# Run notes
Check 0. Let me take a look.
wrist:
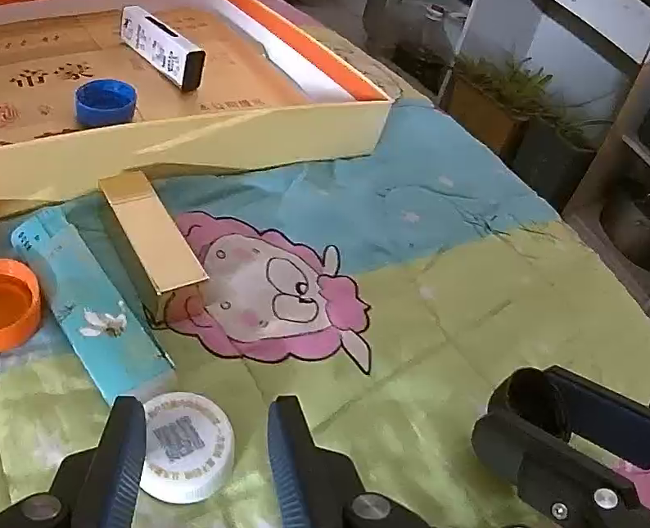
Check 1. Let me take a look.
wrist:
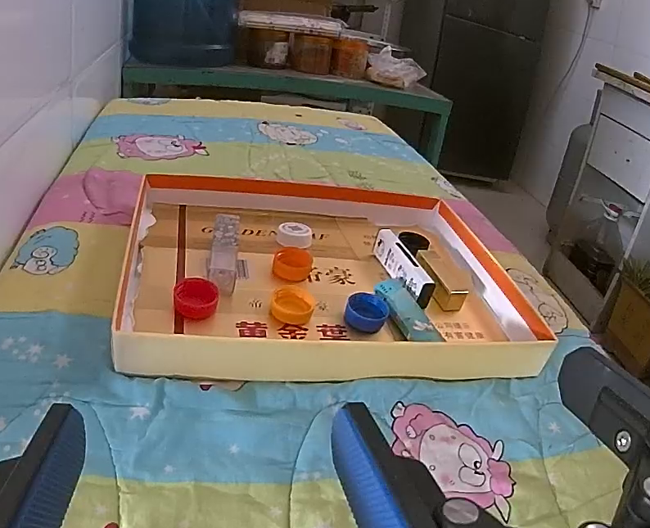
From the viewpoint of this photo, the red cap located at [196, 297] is 334 mm away.
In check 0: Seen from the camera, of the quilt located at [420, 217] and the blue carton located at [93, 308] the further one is the quilt.
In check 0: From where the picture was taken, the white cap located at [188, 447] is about 119 mm away.
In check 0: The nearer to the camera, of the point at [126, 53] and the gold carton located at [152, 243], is the gold carton located at [152, 243].
